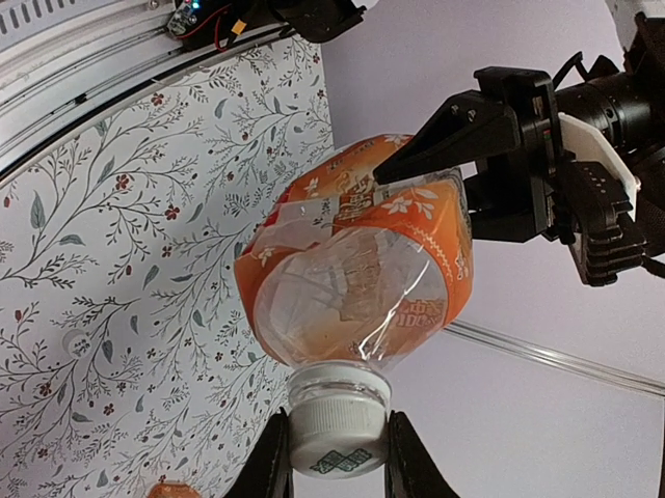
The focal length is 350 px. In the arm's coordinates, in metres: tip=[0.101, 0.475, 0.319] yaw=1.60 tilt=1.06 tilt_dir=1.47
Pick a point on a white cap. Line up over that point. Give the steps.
White cap: at (338, 438)
Where the gripper would land: (25, 223)
Offset right in the image ≈ -0.011 m (measured parallel to the ground, though from here the point appears right of the landing spot)
Offset up in the image ≈ 0.014 m (measured parallel to the ground, though from here the point appears below the landing spot)
Image right, in the arm's axes = (cos(yaw), sin(yaw)) = (cos(1.60), sin(1.60)) = (-0.029, 1.000)
Image up, in the arm's axes = (-sin(yaw), cos(yaw)) = (-1.000, -0.029)
Move = offset right × image right + offset up × image up = -0.011 × (-0.029, 1.000) + 0.014 × (-1.000, -0.029) = (-0.014, -0.011) m
Target = tip + move = (0.101, 0.475) + (-0.014, -0.011) = (0.087, 0.464) m
Distance to move = √((-0.014)² + (-0.011)²) = 0.018 m
Lined up already (within 0.02 m)? 0.018 < 0.02, so yes
